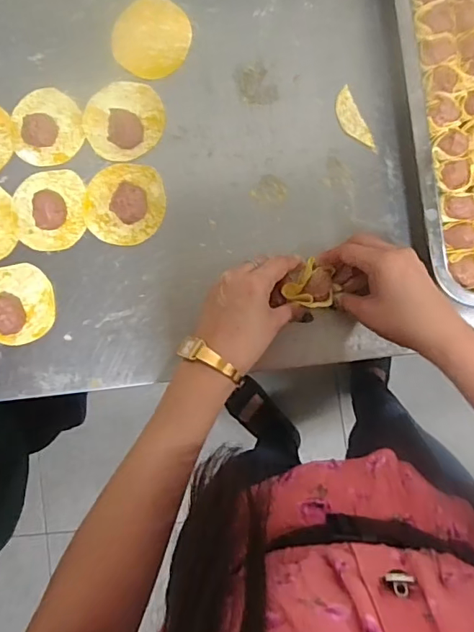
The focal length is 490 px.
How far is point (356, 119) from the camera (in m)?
0.48
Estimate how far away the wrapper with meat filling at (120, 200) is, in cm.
49.4
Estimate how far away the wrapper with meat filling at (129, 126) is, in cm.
49.6
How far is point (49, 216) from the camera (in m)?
0.49
